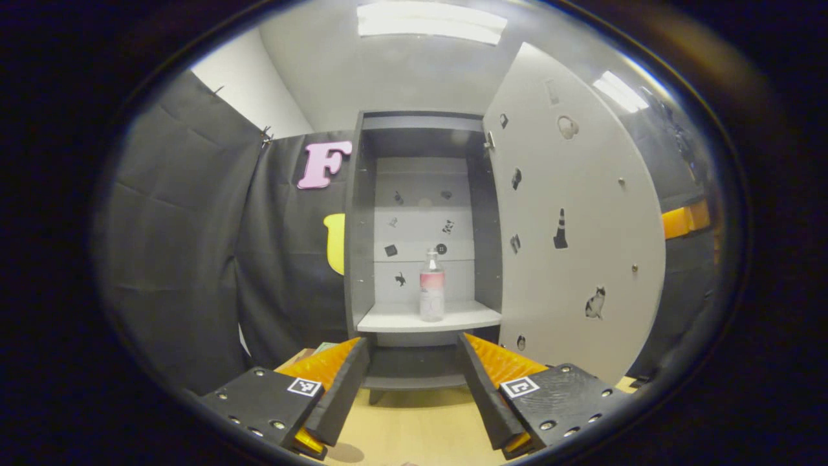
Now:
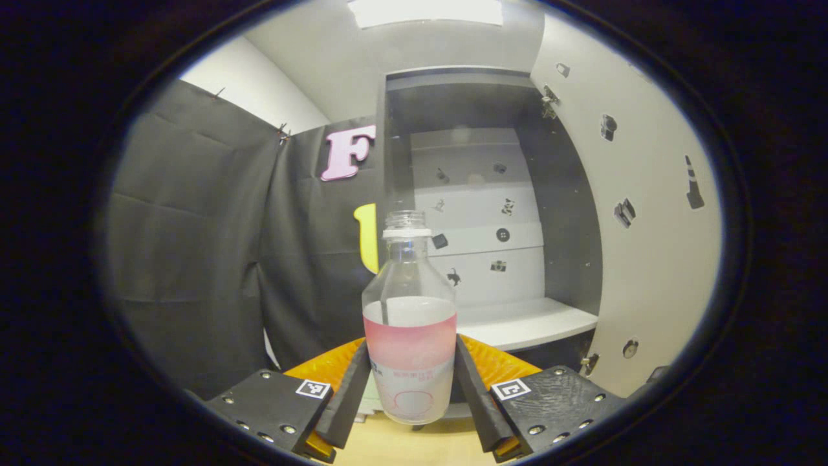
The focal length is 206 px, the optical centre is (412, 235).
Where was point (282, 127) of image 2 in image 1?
[266, 130]
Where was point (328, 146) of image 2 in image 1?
[306, 156]
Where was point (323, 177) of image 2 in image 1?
[299, 185]
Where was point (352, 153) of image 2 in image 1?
[326, 165]
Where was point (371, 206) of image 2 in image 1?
[340, 215]
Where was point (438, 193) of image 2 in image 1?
[394, 211]
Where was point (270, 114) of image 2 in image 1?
[257, 117]
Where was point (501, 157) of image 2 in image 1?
[449, 185]
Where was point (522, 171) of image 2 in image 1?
[465, 198]
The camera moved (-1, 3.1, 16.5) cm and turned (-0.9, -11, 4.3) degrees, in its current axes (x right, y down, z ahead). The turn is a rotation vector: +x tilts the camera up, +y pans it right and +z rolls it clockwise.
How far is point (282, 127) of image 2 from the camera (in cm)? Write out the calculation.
In image 1: (266, 130)
Lens distortion: too large to triangulate
Depth by eye ≈ 97.7 cm
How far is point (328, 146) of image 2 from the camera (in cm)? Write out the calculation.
In image 1: (306, 156)
Lens distortion: too large to triangulate
Depth by eye ≈ 91.8 cm
